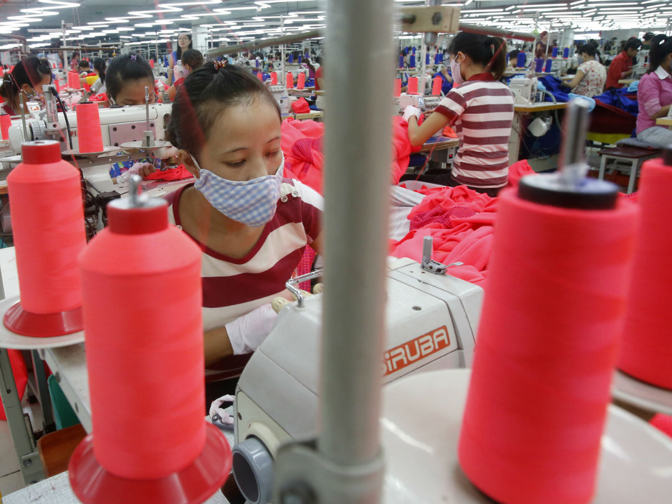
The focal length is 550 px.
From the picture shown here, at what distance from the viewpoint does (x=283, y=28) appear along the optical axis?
5.08m

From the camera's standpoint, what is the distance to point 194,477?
552 mm

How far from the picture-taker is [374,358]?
33 cm

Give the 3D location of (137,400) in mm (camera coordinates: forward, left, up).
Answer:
(498, 179, -135)

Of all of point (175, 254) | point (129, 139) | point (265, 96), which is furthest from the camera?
point (129, 139)

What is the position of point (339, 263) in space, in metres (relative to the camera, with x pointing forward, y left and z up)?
(0.31, 0.00, -0.01)

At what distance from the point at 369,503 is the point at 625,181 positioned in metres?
5.79

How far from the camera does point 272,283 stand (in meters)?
1.55

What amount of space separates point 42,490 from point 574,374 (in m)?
0.93

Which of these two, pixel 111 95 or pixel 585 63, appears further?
pixel 585 63

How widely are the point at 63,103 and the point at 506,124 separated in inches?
93.7

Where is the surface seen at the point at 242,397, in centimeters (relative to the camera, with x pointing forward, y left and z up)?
(92, 16, -24)

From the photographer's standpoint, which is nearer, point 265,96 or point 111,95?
point 265,96

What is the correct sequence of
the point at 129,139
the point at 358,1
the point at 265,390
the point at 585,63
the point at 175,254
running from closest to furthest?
the point at 358,1
the point at 175,254
the point at 265,390
the point at 129,139
the point at 585,63

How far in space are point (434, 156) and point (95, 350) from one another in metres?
4.95

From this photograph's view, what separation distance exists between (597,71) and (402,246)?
5814 mm

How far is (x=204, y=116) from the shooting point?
1350 millimetres

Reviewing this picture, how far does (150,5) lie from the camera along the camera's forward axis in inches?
168

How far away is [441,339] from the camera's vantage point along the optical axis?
3.05 ft

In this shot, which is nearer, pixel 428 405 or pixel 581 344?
pixel 581 344

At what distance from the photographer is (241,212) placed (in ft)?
4.42

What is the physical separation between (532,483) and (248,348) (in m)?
1.01

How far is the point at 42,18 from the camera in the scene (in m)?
5.24
